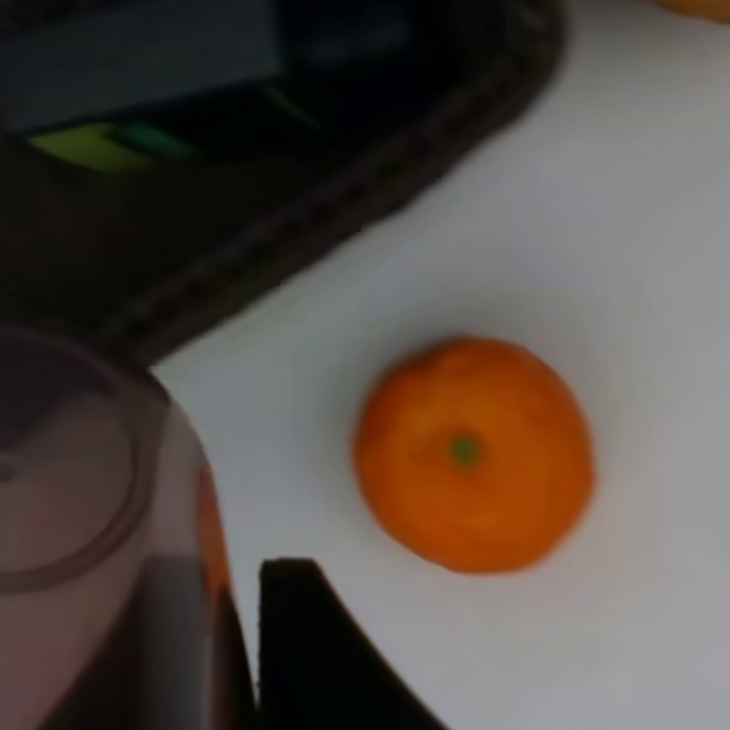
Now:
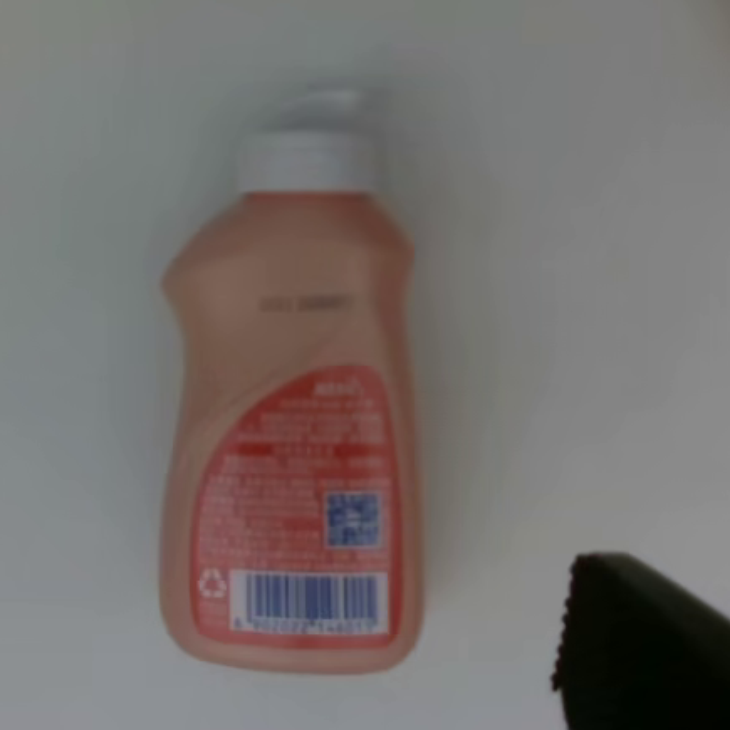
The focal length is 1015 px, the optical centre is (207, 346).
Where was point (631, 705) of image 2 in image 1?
on the gripper
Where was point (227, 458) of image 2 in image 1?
out of view
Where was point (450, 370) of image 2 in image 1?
out of view
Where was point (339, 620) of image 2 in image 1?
out of view
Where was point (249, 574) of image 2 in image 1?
out of view
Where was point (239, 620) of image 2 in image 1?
out of view
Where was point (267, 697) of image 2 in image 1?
out of view
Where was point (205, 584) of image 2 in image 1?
out of view
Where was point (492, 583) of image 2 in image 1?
out of view
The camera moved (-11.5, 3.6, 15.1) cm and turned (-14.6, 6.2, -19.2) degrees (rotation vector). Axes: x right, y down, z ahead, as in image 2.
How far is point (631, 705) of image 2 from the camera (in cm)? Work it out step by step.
Same point in image 1: it moves with the camera, so can't triangulate
Depth by eye ≈ 10.6 cm
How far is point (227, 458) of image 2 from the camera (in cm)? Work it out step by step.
Same point in image 1: out of view, so can't triangulate
Depth by eye ≈ 21.0 cm
